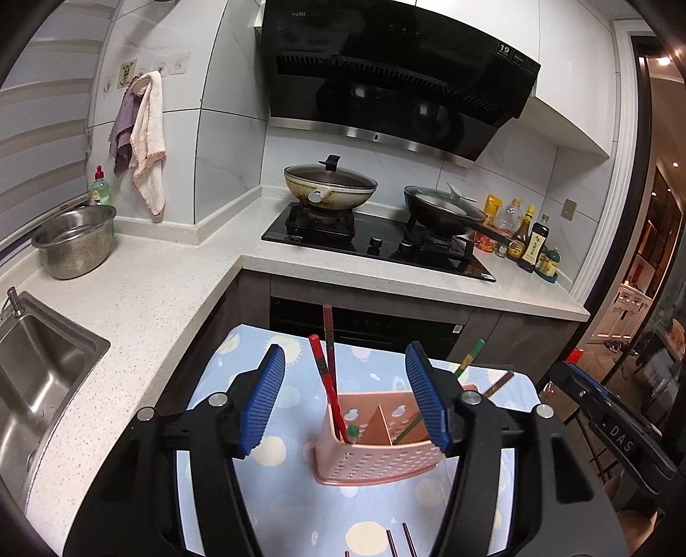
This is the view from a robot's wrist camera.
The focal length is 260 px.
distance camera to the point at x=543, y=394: 109 centimeters
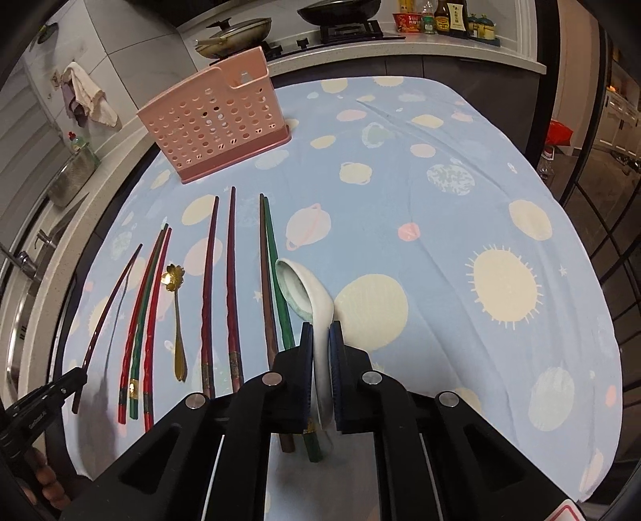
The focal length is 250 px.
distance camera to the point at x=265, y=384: 7 centimeters
